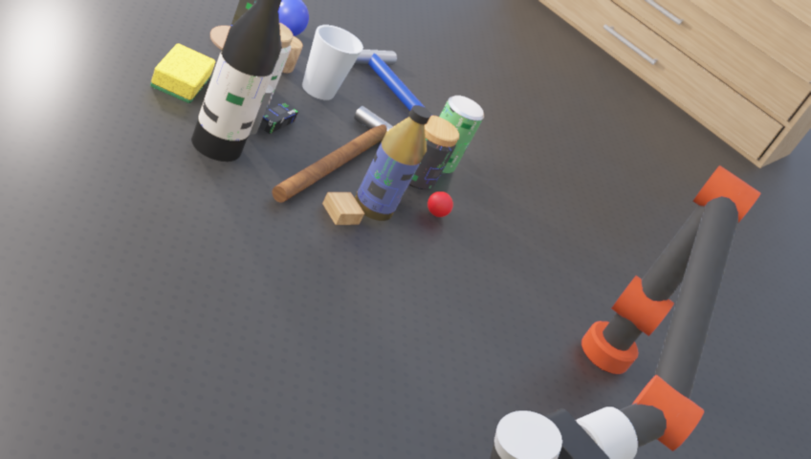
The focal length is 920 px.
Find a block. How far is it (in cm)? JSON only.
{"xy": [343, 208], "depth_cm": 133.4}
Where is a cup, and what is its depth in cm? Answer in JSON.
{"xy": [330, 61], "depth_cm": 154.5}
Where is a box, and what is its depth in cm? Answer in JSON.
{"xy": [277, 118], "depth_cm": 144.9}
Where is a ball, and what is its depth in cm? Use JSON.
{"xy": [440, 204], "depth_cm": 143.7}
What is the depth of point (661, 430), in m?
1.033
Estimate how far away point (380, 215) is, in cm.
138.1
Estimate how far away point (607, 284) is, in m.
1.522
